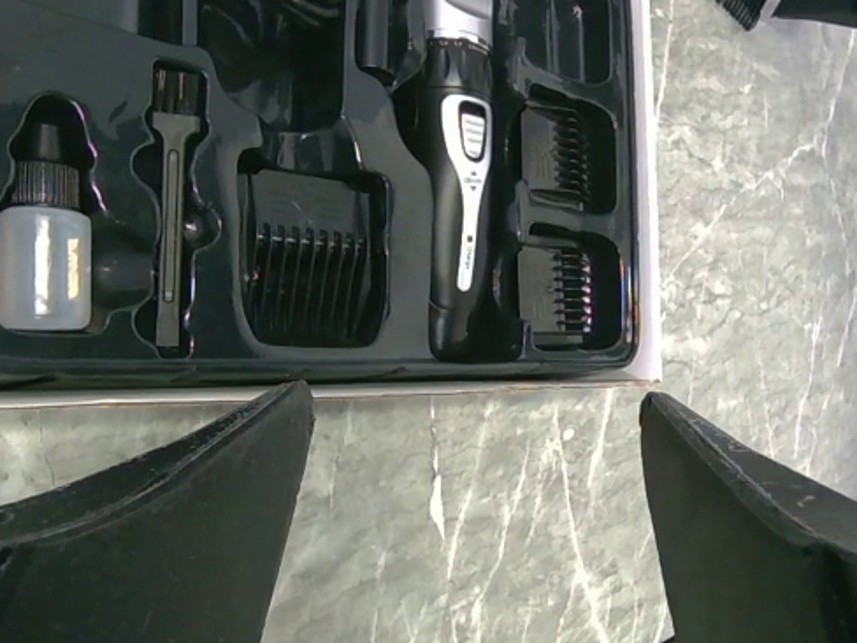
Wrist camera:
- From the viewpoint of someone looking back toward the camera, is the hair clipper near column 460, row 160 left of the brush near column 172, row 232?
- Yes.
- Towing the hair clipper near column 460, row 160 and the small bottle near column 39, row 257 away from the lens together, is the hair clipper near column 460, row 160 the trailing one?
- No.
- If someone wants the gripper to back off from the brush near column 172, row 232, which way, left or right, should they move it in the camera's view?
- Right.
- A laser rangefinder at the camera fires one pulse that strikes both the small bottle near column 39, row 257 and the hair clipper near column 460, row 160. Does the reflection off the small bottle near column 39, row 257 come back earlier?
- Yes.
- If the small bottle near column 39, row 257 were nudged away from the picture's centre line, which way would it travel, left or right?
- Left.
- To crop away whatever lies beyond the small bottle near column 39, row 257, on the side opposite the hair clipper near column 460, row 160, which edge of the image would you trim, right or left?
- Left.
